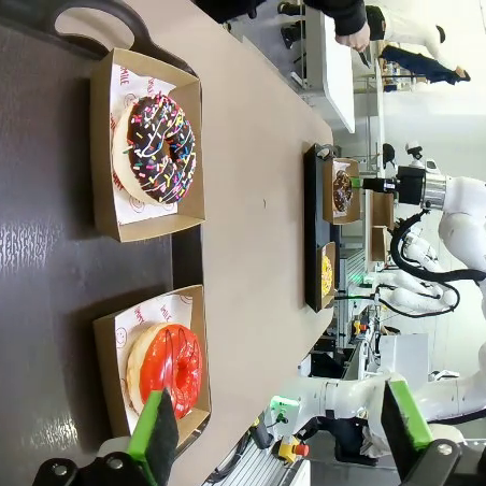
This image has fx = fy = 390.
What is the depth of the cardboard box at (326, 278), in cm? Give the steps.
Real span ≈ 15.7 cm
Opposite edges: (326, 244), (326, 305)
Span in the image = 305 - 244 = 61 px
Depth = focal length × real span / span in the image = 390 × 15.7 / 61 = 100.4 cm
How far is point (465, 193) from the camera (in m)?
0.84
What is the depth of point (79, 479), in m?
0.08
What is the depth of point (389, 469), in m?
3.35
